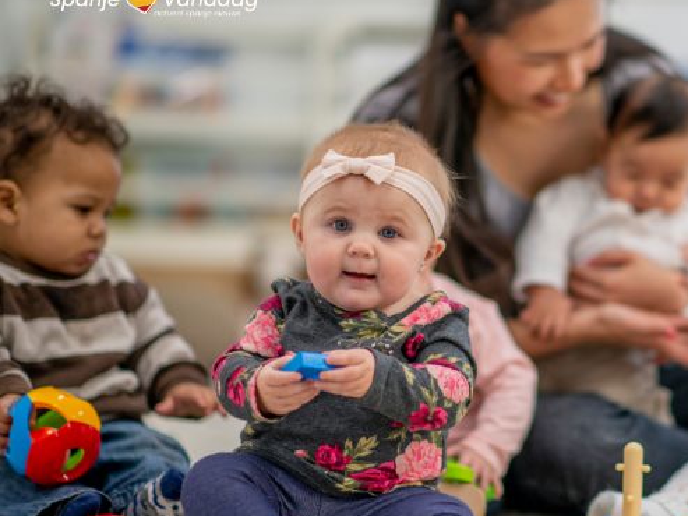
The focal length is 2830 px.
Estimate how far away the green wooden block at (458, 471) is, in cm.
272.9
